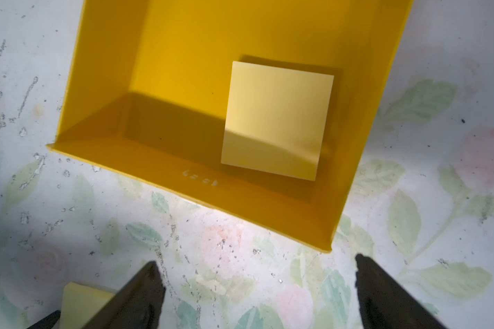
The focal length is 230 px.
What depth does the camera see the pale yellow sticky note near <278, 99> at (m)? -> about 0.18 m
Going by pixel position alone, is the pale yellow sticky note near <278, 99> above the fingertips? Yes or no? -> yes
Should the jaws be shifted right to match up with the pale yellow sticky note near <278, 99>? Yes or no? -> yes
